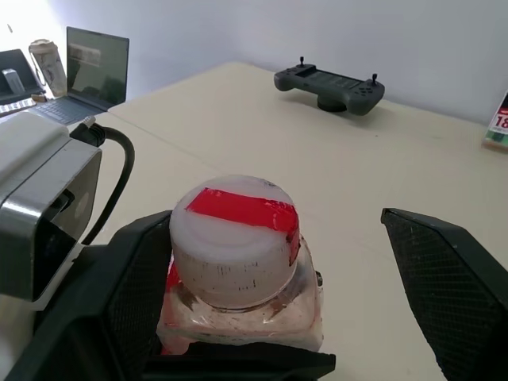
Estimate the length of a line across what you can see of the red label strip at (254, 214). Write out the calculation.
Actual span ≈ 3.3 cm
Edges: (204, 188), (299, 239)
Apparent span = √((299 - 204)² + (239 - 188)²) = 108 px
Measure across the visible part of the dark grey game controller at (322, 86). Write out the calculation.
Actual span ≈ 20.8 cm
Edges: (274, 75), (380, 99)
Apparent span = √((380 - 274)² + (99 - 75)²) = 109 px
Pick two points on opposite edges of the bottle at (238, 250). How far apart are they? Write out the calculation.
Actual span ≈ 5.5 cm
Edges: (237, 175), (240, 344)
Apparent span = √((240 - 237)² + (344 - 175)²) = 169 px
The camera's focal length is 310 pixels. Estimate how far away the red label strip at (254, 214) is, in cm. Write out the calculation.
Distance from the camera = focal length × actual span / apparent span = 310 × 3.3 / 108 = 9.5 cm
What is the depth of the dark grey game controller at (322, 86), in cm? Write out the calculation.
Distance from the camera = focal length × actual span / apparent span = 310 × 20.8 / 109 = 59.2 cm
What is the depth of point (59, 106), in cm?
107.1
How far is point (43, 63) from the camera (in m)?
1.109
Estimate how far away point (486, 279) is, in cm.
6.1
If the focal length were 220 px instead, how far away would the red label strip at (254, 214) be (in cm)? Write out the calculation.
Distance from the camera = focal length × actual span / apparent span = 220 × 3.3 / 108 = 6.7 cm
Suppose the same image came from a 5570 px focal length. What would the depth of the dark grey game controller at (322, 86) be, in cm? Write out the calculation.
Distance from the camera = focal length × actual span / apparent span = 5570 × 20.8 / 109 = 1062.9 cm
